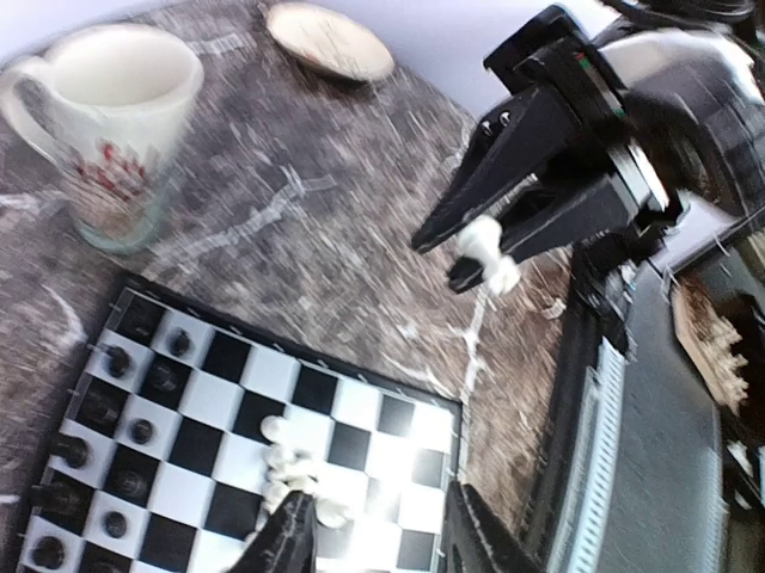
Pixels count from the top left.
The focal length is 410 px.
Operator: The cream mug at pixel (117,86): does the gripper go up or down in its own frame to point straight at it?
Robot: up
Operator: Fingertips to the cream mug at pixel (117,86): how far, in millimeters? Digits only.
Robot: 274
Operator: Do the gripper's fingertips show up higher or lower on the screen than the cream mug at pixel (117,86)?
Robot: lower
